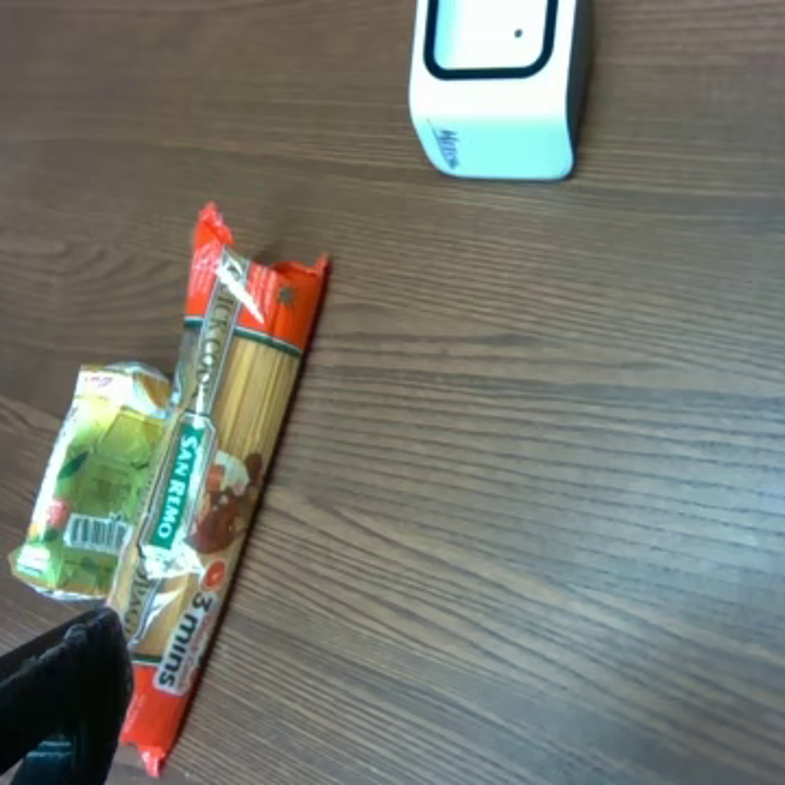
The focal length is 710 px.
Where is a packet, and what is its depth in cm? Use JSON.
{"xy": [97, 478], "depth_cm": 40.1}
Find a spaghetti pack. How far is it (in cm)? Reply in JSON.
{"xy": [190, 478], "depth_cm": 37.7}
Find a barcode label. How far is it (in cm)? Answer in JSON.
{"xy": [92, 533], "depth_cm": 39.5}
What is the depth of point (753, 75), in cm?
39.4
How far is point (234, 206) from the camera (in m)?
0.49
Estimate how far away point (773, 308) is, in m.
0.35
